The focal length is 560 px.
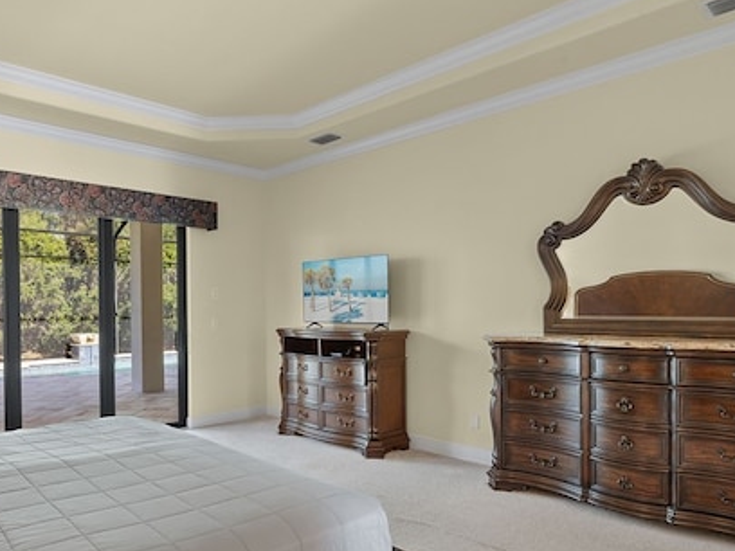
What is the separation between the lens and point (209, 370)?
18.4ft

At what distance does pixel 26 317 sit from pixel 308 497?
12.6 ft

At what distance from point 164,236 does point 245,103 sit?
1718 millimetres

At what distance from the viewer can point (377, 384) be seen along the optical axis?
15.4 feet

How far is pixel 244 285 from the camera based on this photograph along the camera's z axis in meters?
6.02

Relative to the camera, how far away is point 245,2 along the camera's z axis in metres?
3.17

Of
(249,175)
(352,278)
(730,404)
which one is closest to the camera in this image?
(730,404)

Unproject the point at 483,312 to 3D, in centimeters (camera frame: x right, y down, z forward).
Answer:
(89, 30, 454)

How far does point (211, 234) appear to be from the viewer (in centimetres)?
571

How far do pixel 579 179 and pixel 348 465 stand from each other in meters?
2.67

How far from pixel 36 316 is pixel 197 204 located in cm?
186

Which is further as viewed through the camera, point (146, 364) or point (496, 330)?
point (146, 364)

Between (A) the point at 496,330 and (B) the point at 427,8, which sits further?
(A) the point at 496,330

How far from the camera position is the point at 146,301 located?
5.48m

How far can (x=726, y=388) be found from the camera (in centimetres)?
310

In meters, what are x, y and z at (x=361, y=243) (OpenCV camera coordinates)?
(-0.08, -0.29, 5.41)

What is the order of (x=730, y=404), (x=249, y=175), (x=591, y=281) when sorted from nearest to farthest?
(x=730, y=404)
(x=591, y=281)
(x=249, y=175)

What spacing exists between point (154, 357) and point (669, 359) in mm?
4697

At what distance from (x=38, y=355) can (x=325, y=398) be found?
2.54 m

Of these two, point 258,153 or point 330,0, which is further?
point 258,153

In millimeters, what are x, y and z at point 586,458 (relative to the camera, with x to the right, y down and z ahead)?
(1288, 1103, 3499)

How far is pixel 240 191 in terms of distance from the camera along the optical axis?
604cm

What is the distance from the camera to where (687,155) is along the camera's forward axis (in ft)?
12.2
